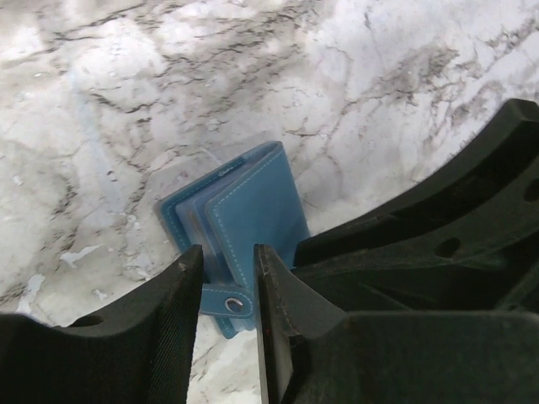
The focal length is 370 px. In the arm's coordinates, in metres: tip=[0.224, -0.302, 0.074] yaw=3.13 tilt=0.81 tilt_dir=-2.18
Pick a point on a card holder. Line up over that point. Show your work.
Card holder: at (236, 210)
Where the gripper would land: (181, 223)
Error right in the image: about 0.020 m
Error up in the image: about 0.009 m
Image right, in the arm's axes = (cos(yaw), sin(yaw)) = (cos(3.13), sin(3.13)) = (-1.000, 0.012)
Image up, in the arm's axes = (-sin(yaw), cos(yaw)) = (-0.012, -1.000)
Move = error right * image right + error up * image up = 0.020 * (-1.000, 0.012) + 0.009 * (-0.012, -1.000) = (-0.020, -0.009) m
Target = tip + move = (0.224, -0.302) + (-0.020, -0.009) = (0.204, -0.311) m
Distance to move = sqrt((-0.020)^2 + (-0.009)^2) = 0.022 m
Already lined up (within 0.02 m)? 0.022 >= 0.02, so no
